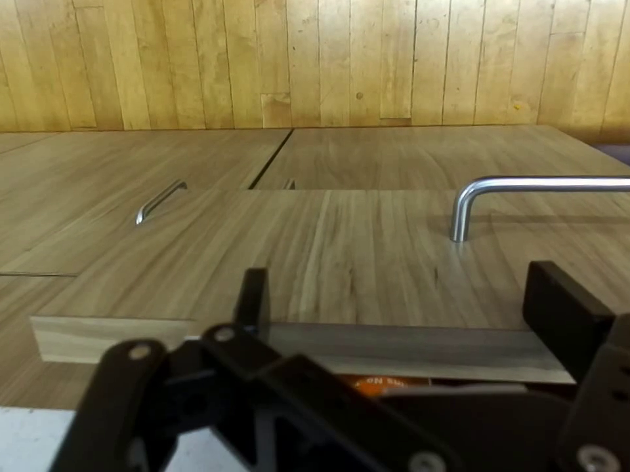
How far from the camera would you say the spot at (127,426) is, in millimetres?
86 millimetres
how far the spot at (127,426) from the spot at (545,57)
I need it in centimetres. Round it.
93 centimetres
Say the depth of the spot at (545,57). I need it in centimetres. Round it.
84 centimetres
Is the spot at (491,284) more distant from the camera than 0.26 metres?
No
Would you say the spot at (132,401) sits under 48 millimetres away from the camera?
No
